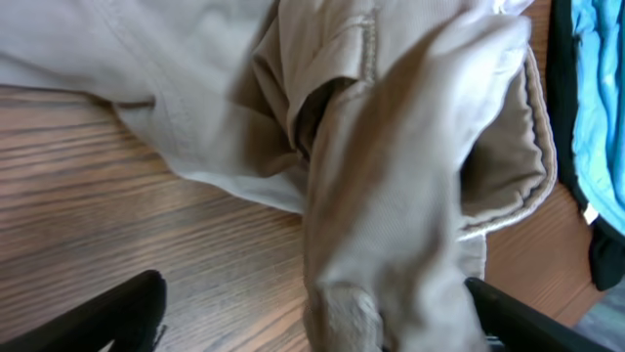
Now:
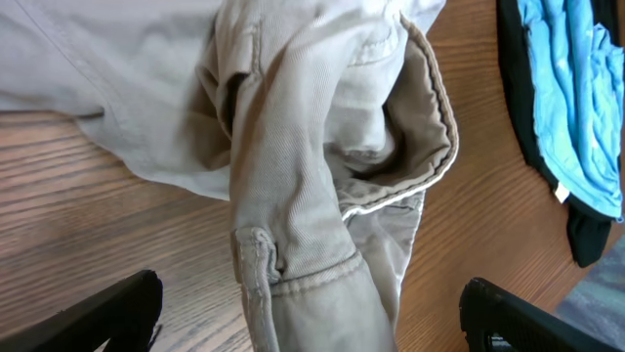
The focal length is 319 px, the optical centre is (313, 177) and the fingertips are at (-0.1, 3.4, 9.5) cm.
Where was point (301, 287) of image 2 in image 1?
out of view
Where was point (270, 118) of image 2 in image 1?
[402, 153]
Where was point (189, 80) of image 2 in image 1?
[238, 66]
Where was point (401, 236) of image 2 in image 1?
[469, 268]
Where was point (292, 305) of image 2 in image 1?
out of view
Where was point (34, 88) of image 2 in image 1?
[78, 67]
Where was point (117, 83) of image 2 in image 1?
[168, 68]
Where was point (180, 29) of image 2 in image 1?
[241, 9]
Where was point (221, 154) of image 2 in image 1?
[276, 158]
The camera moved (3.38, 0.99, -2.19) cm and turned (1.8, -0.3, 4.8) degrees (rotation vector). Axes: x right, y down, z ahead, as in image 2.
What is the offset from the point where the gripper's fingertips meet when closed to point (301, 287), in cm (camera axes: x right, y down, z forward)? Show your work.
Same point in image 1: out of view, so can't triangulate
Estimated depth ≈ 9.6 cm
Right of the camera = (x − centre x) × depth ÷ focal length = (301 − 313) × 9.6 ÷ 319 = -0.4 cm
Down from the camera = (y − centre y) × depth ÷ focal length = (287 − 177) × 9.6 ÷ 319 = 3.3 cm
Offset = (right, down, depth) − fingertips = (-0.4, 3.3, 9.6) − (-0.1, 3.4, 9.5) = (-0.3, -0.1, 0.1) cm
Would the fingertips close on that exact spot? yes
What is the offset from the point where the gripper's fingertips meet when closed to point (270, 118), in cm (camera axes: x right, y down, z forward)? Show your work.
Same point in image 1: (402, 153)
Lens distortion: small
Corrected for the turn = (402, 153) rotated by (-1.8, 0.3, -4.8) degrees = (402, 156)
Parallax in x = 402 − 270 = 132 px
Pixels from centre = 402 − 313 = 89 px
Depth = (focal length × move right − pixels from centre × move ahead) ÷ parallax = (319 × 3.38 − 89 × (-2.19)) ÷ 132 = (1078.22 − (-194.91)) ÷ 132 = 1273.13 ÷ 132 = 9.6 cm
Right of the camera = (x − centre x) × depth ÷ focal length = (270 − 313) × 9.6 ÷ 319 = -1.3 cm
Down from the camera = (y − centre y) × depth ÷ focal length = (118 − 177) × 9.6 ÷ 319 = -1.8 cm
Offset = (right, down, depth) − fingertips = (-1.3, -1.8, 9.6) − (-0.1, 3.4, 9.5) = (-1.2, -5.2, 0.1) cm
Would the fingertips close on that exact spot? no
